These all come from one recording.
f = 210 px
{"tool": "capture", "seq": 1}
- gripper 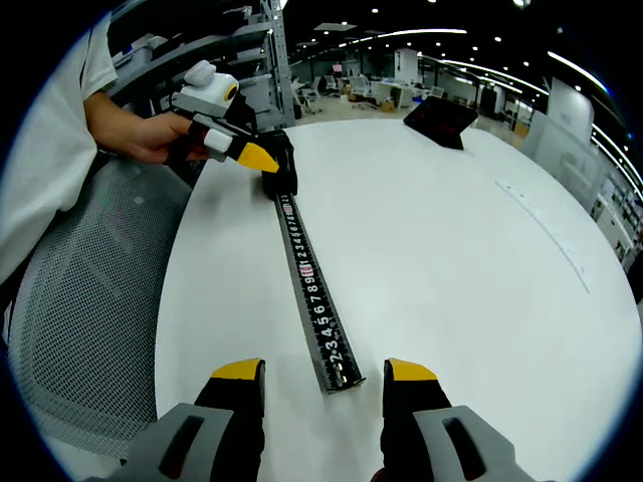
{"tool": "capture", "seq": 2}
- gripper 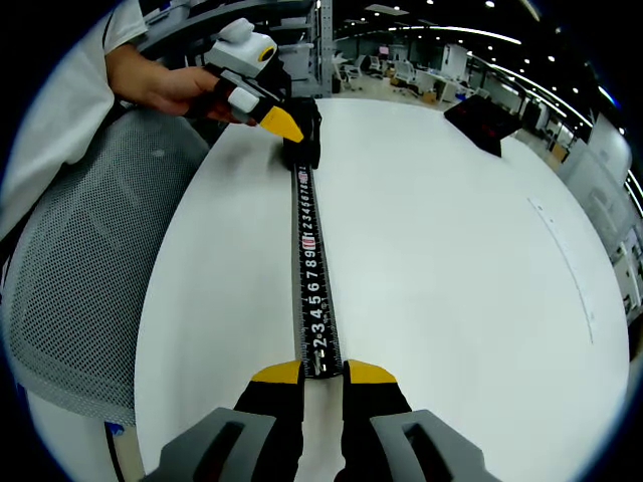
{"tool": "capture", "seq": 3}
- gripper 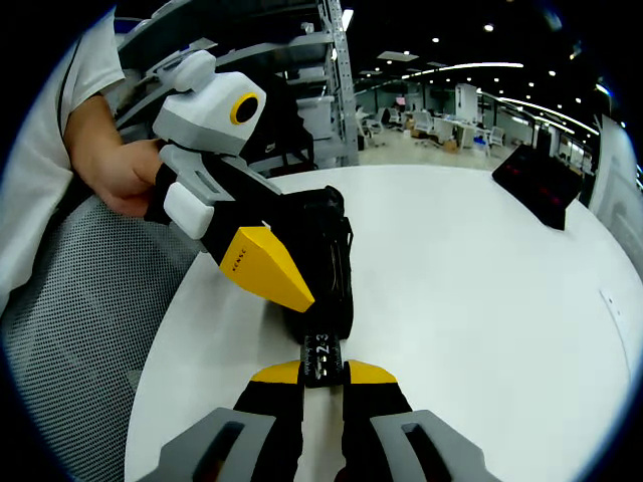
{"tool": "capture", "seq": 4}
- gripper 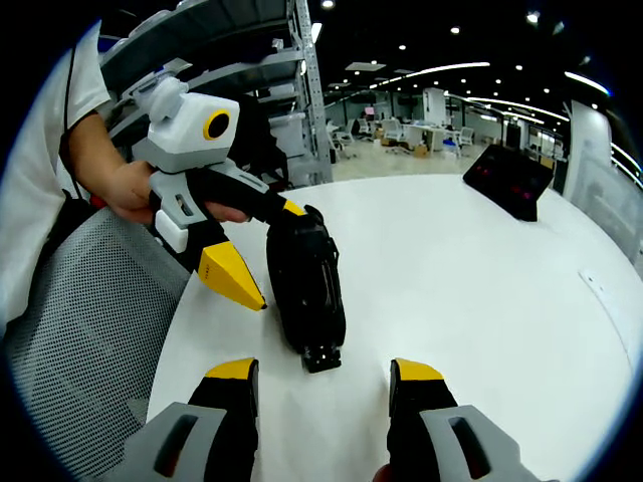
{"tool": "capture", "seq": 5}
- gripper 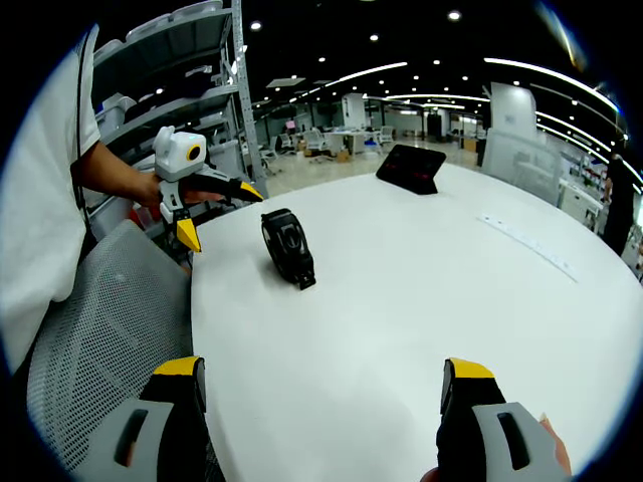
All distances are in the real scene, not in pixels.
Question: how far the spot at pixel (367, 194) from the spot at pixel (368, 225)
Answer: 6.8 inches

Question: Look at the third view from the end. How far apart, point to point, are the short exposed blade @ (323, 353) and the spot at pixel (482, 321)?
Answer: 5.4 inches

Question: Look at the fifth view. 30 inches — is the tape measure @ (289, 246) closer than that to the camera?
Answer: yes

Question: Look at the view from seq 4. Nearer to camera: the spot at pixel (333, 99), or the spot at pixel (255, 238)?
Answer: the spot at pixel (255, 238)

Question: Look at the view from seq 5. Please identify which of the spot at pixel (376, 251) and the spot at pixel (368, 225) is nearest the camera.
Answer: the spot at pixel (376, 251)

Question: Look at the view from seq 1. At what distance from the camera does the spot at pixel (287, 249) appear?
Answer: 8.3 inches

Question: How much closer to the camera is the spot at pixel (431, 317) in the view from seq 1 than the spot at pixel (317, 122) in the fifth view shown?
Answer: 209.8 inches

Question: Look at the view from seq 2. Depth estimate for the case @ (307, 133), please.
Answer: 9.0 inches

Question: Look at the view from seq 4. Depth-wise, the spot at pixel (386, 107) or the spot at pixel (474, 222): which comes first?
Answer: the spot at pixel (474, 222)

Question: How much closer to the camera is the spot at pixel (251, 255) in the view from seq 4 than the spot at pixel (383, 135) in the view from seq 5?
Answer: 170.1 inches

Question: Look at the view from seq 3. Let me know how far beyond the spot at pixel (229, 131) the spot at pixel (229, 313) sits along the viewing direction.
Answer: 2.5 inches

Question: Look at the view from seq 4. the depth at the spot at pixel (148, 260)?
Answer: 8.5 inches

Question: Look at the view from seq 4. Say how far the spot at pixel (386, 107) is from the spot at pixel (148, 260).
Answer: 255.7 inches

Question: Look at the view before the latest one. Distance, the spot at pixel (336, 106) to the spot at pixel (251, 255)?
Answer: 241.0 inches

